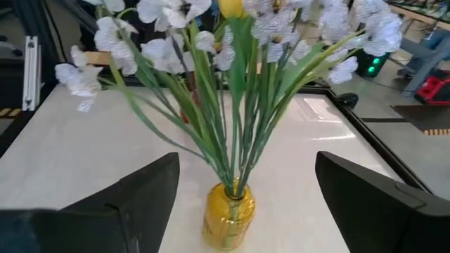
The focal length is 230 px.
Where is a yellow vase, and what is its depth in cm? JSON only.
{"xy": [228, 215], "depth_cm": 26.1}
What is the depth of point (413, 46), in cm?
286.5
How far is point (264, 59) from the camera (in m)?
0.18
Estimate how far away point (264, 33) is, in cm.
15.7
